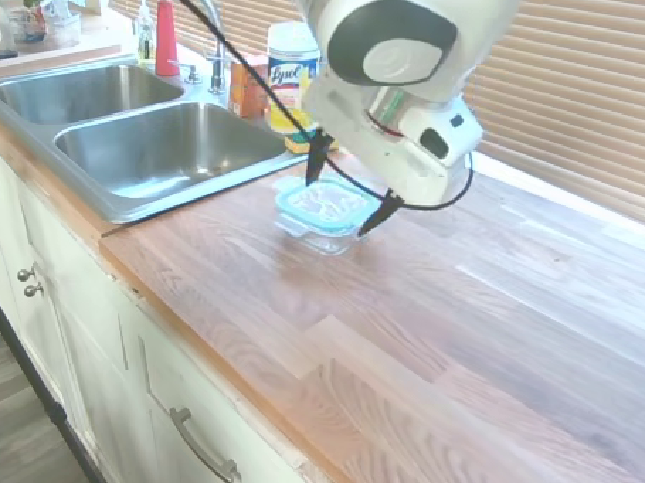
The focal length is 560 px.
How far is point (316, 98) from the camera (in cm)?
62.9
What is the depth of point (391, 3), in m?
0.42
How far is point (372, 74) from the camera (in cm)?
45.4
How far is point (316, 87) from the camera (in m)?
0.62
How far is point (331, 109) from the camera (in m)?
0.62
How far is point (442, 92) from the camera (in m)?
0.52
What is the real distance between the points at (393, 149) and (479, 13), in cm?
17.4
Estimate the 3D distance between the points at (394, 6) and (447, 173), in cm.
19.3
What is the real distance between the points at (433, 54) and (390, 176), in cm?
18.0
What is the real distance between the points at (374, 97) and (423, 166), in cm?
9.1
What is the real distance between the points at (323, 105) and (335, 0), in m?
0.20
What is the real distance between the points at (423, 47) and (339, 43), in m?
0.07
